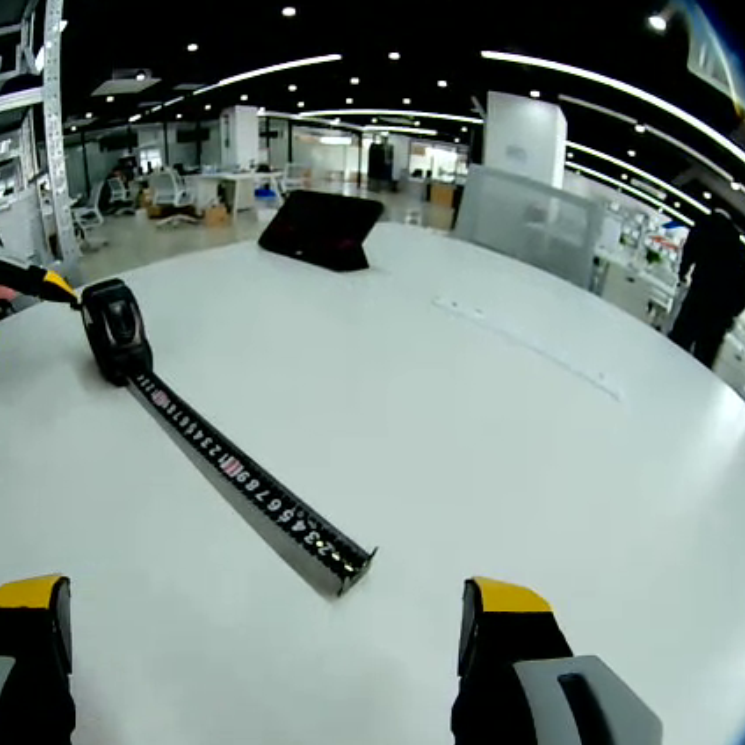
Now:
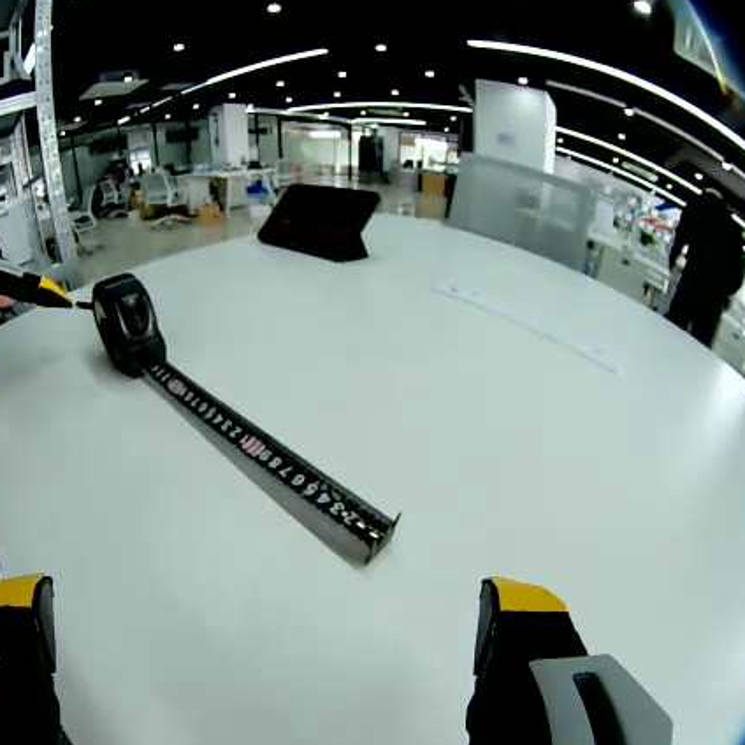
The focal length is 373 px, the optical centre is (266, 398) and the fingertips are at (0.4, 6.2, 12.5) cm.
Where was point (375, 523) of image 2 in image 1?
[350, 555]
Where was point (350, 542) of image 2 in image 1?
[323, 573]
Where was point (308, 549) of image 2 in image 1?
[282, 576]
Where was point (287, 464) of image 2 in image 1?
[264, 488]
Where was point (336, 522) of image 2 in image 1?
[310, 553]
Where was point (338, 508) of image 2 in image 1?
[313, 537]
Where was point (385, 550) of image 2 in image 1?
[359, 584]
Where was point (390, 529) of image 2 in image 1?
[366, 563]
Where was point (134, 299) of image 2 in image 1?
[120, 307]
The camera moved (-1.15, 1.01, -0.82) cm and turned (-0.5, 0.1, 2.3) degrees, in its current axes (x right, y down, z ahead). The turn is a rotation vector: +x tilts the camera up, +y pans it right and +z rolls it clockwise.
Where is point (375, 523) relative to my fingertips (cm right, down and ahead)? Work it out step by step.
Same point in image 1: (350, 555)
Lens distortion: too large to triangulate
Depth ≈ 17.9 cm
Right of the camera ≈ 5.6 cm
Down from the camera ≈ 6.4 cm
Offset = (right, down, depth) - fingertips = (5.6, 6.4, 17.9) - (0.4, 6.2, 12.5) = (5.2, 0.2, 5.4) cm
Between the fingers? no
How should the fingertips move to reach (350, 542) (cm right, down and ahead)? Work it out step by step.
Same point in image 1: (323, 573)
Lens distortion: too large to triangulate
Depth ≈ 17.8 cm
Right of the camera ≈ 4.3 cm
Down from the camera ≈ 7.4 cm
Offset = (right, down, depth) - fingertips = (4.3, 7.4, 17.8) - (0.4, 6.2, 12.5) = (3.9, 1.2, 5.3) cm
Between the fingers? no
